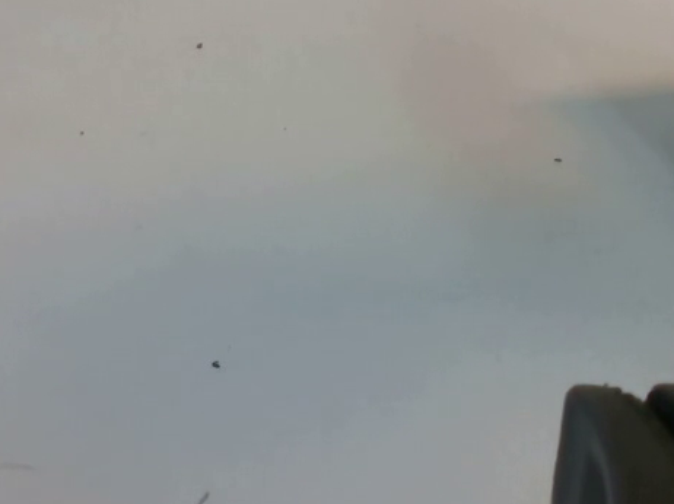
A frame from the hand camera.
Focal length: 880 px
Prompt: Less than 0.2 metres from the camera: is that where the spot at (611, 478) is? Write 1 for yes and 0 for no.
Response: 1

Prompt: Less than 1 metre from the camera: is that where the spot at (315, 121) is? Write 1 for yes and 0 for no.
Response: 1

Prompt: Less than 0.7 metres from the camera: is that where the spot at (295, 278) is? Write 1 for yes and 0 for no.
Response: 1

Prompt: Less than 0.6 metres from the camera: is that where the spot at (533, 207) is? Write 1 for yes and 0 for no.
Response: 1

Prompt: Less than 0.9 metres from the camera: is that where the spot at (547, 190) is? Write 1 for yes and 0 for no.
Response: 1

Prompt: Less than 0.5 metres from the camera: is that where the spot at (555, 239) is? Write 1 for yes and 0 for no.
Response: 1

